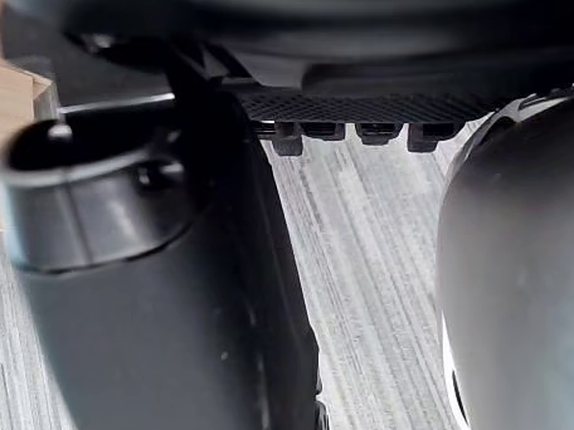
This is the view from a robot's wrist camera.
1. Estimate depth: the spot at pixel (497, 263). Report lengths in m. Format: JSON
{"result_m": 0.063}
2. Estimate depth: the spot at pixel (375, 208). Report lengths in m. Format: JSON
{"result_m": 0.623}
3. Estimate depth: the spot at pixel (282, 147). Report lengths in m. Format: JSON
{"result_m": 0.109}
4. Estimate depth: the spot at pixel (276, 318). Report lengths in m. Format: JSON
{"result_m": 0.053}
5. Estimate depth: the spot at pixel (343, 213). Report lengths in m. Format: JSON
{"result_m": 0.651}
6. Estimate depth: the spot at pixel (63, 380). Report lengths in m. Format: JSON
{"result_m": 0.053}
